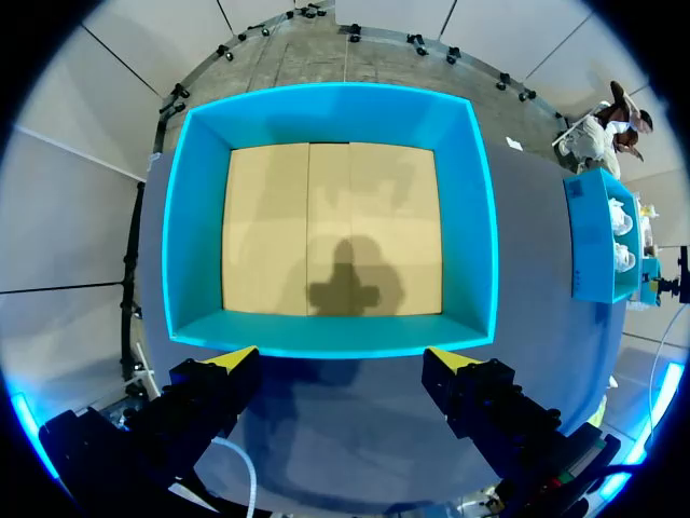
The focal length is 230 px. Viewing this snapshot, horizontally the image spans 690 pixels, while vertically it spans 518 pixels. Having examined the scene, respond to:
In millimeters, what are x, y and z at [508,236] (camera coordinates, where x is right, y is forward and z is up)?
(310, 345, 52)

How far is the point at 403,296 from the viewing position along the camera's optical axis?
0.340 metres

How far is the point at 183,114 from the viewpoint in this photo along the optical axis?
1.131m

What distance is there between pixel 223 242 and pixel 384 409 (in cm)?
40.0

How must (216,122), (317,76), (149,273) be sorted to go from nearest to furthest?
1. (216,122)
2. (149,273)
3. (317,76)

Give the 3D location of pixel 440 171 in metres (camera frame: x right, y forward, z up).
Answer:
(0.157, 0.324, 0.151)

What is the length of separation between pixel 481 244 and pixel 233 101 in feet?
1.140

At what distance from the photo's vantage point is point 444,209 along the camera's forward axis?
32.5cm

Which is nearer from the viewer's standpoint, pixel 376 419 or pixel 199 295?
pixel 199 295

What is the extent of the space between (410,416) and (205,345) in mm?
364

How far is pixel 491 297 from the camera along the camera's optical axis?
20.6 cm

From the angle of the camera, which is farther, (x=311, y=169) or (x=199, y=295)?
(x=311, y=169)

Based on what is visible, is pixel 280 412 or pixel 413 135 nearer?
pixel 413 135

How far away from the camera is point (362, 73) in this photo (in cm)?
114.4

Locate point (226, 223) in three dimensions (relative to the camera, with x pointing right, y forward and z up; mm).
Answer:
(-192, 338, 67)

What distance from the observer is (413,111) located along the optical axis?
0.799 ft

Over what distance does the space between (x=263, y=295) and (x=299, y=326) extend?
0.307ft

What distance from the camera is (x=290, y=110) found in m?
0.248

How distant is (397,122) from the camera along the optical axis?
274 millimetres

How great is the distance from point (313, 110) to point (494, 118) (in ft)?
5.549

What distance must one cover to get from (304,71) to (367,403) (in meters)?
1.787

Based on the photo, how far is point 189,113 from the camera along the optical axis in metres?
0.203

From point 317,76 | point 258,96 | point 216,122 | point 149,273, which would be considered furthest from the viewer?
point 317,76
